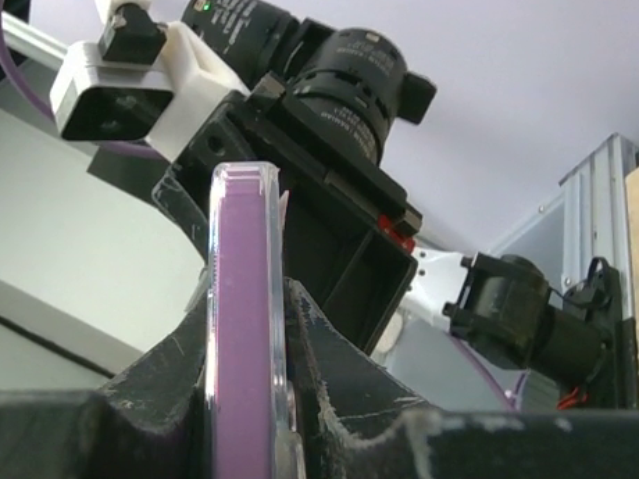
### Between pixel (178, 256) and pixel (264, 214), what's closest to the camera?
pixel (264, 214)

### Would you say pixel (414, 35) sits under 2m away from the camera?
Yes.

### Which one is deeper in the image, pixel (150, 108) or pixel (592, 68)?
pixel (592, 68)

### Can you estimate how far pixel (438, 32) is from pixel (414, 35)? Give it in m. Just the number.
0.03

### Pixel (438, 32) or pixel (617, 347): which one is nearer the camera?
pixel (617, 347)

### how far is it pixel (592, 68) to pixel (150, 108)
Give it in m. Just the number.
0.61

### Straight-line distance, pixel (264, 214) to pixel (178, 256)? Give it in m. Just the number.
3.06

